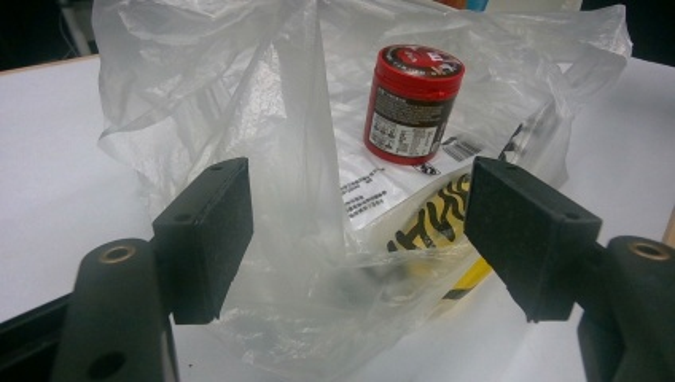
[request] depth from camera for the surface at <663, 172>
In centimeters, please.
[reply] 31.3
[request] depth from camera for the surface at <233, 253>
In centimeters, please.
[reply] 9.0
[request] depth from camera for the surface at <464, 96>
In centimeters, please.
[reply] 31.2
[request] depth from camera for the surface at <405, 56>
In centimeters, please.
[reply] 24.8
